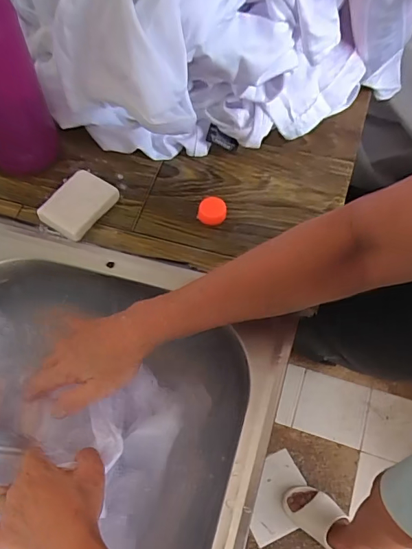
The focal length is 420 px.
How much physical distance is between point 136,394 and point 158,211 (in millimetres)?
215

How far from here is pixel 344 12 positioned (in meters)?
0.51

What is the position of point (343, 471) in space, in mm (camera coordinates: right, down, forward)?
(383, 552, 1113)

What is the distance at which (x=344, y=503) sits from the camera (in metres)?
1.07

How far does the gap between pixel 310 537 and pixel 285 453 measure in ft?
0.73

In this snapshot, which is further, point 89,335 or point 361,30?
point 361,30

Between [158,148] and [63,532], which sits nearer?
[63,532]

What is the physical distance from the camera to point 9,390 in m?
0.42

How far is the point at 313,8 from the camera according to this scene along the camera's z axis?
1.503ft

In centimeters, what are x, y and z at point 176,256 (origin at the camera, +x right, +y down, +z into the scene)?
(-3.4, -1.6, 47.1)

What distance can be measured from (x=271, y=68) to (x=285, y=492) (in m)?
1.00

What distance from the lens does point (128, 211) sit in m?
0.51

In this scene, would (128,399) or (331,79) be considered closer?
(128,399)

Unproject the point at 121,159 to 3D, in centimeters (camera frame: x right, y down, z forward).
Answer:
(-10.8, -13.6, 54.7)

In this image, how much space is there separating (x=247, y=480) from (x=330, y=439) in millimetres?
927

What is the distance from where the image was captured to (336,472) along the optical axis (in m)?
1.11

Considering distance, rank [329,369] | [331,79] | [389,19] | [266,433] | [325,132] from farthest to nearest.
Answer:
[329,369] → [325,132] → [331,79] → [389,19] → [266,433]

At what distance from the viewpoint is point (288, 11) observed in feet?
1.43

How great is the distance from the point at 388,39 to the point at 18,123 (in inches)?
15.76

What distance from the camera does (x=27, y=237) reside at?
0.47 metres

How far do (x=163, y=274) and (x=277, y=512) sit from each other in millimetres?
889

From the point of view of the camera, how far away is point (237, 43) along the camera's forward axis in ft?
1.44

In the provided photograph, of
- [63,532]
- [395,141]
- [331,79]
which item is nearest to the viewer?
[63,532]
